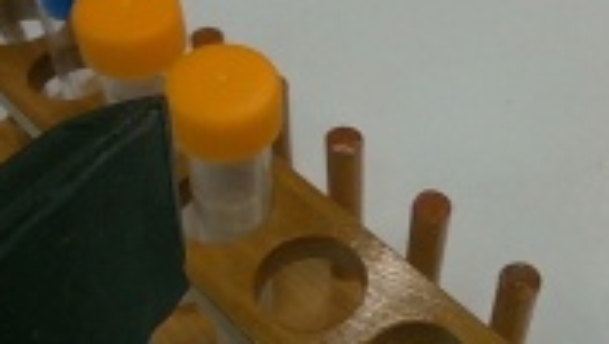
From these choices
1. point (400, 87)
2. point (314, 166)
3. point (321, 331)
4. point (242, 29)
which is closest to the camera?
point (321, 331)

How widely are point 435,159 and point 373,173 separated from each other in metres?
0.03

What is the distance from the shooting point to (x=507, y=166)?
28.3 centimetres

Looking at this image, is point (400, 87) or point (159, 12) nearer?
point (159, 12)

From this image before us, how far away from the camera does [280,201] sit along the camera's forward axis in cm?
17.3

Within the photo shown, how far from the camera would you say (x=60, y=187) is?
7.2 centimetres

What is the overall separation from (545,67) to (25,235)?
0.943 ft

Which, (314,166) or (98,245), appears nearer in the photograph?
(98,245)

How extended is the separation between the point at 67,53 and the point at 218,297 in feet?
0.26

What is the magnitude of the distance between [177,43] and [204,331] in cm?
10.2

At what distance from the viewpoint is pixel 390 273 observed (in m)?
0.16

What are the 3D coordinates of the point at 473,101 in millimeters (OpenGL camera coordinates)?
(71, 30, -308)

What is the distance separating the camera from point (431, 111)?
305 millimetres

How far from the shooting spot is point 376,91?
31.5cm

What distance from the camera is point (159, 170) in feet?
0.28

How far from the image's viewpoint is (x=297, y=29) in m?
0.34

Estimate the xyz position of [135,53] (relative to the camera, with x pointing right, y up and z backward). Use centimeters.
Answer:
(-3.2, 2.4, -15.5)

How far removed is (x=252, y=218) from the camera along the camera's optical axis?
0.536 feet

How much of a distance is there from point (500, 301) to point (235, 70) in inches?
3.16

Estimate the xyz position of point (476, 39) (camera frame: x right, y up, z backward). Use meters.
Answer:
(0.079, 0.061, -0.333)

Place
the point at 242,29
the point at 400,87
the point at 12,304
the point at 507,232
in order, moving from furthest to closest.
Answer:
the point at 242,29
the point at 400,87
the point at 507,232
the point at 12,304

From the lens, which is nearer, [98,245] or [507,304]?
[98,245]

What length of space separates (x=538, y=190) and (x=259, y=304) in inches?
5.92
